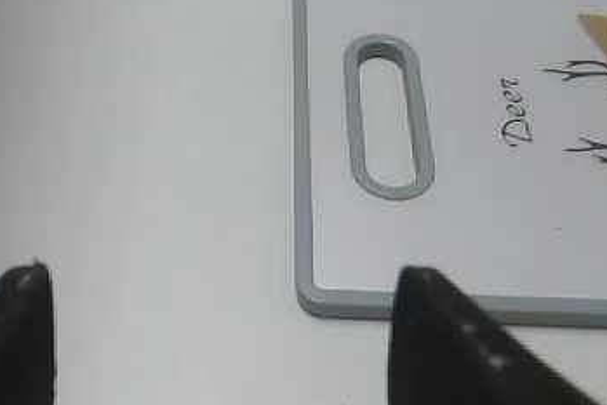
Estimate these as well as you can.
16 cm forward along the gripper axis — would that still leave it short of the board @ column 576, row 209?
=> Yes.
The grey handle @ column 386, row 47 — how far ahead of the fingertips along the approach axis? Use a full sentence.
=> Projected onto the approach axis, the distance from the fingertips to the grey handle comes to 35.9 cm.
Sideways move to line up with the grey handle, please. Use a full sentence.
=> To be in line with the grey handle, the fingertips should slide 9.9 cm right.
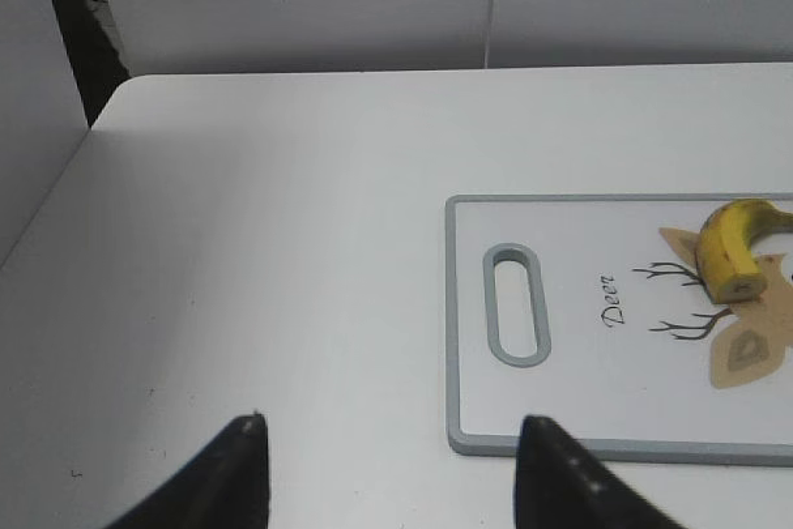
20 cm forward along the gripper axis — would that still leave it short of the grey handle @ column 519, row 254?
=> Yes.
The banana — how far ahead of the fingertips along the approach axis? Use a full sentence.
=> Projected onto the approach axis, the distance from the fingertips to the banana comes to 29.4 cm.
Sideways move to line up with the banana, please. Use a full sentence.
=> To be in line with the banana, the fingertips should slide 22.3 cm right.
